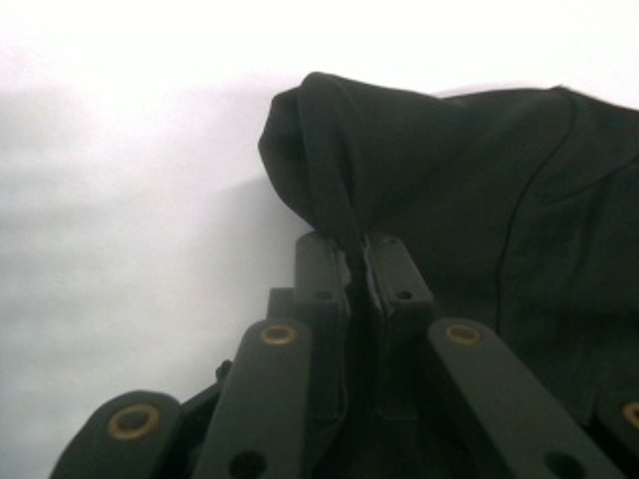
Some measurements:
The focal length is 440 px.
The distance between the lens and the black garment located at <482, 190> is nineteen centimetres.
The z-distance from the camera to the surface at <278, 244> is sixteen centimetres.
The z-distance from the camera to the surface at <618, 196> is twenty-one centimetres.
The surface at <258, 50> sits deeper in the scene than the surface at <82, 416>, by five centimetres.
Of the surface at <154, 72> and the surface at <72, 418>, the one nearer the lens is the surface at <72, 418>.
